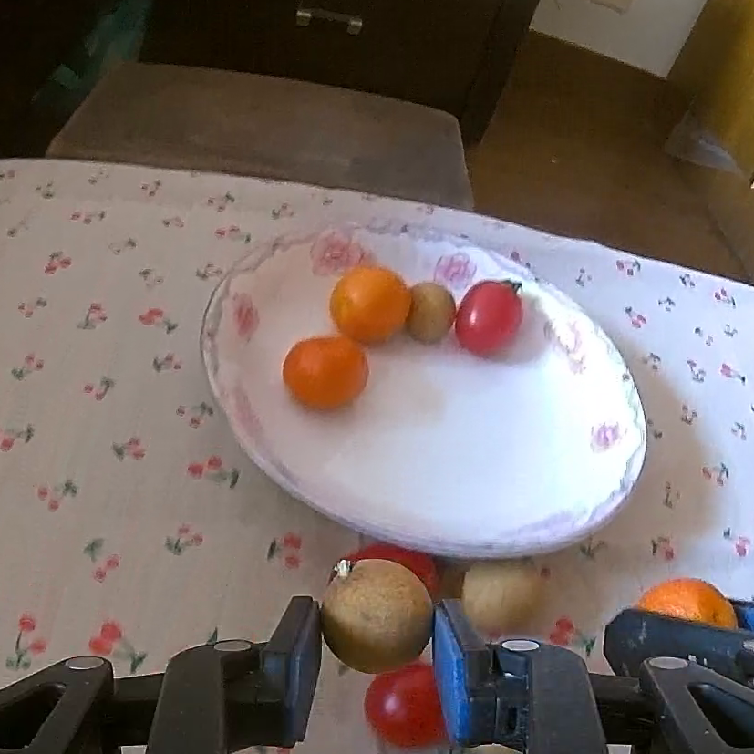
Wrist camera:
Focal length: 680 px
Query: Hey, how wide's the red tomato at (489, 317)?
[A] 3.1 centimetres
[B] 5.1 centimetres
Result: [A] 3.1 centimetres
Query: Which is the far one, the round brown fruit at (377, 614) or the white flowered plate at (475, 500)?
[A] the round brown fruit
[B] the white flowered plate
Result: [B] the white flowered plate
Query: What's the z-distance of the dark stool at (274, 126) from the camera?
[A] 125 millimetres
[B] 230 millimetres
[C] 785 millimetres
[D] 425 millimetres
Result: [D] 425 millimetres
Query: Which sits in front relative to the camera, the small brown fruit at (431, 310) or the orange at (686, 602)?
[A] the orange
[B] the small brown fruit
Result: [A] the orange
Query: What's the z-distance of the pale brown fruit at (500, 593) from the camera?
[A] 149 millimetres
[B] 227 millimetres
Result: [B] 227 millimetres
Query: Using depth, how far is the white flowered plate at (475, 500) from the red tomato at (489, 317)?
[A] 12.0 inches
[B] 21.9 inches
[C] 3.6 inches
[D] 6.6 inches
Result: [C] 3.6 inches
